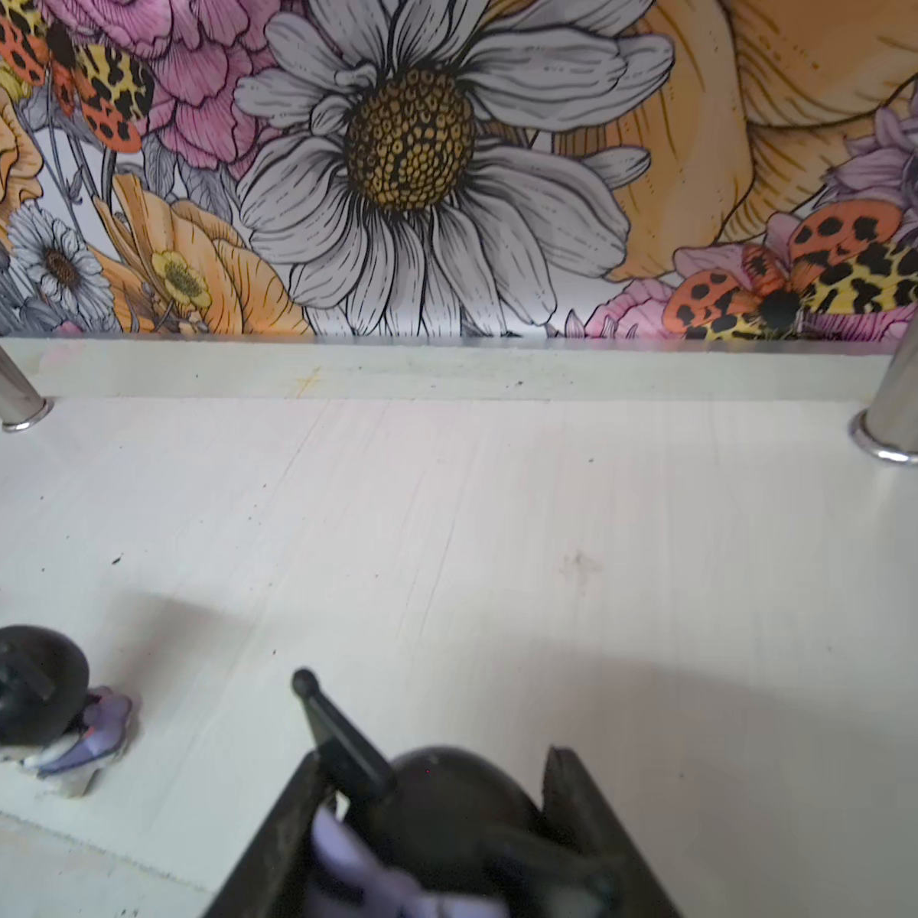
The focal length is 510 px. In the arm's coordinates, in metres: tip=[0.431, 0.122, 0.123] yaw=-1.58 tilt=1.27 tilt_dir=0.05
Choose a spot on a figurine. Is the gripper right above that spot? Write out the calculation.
Figurine: pixel (437, 802)
Where the gripper would land: (435, 779)
Offset right in the image: about 0.003 m
Offset up in the image: about -0.007 m
Image right, in the arm's axes = (cos(yaw), sin(yaw)) = (cos(-1.58), sin(-1.58)) = (-0.009, -1.000)
Image up, in the arm's axes = (-sin(yaw), cos(yaw)) = (1.000, -0.009)
Move = offset right * image right + offset up * image up = 0.003 * (-0.009, -1.000) + (-0.007) * (1.000, -0.009) = (-0.007, -0.003) m
Target = tip + move = (0.431, 0.122) + (-0.007, -0.003) = (0.424, 0.119) m
Distance to move = sqrt((-0.007)^2 + (-0.003)^2) = 0.008 m
Lined up (within 0.02 m)? 0.008 < 0.02, so yes
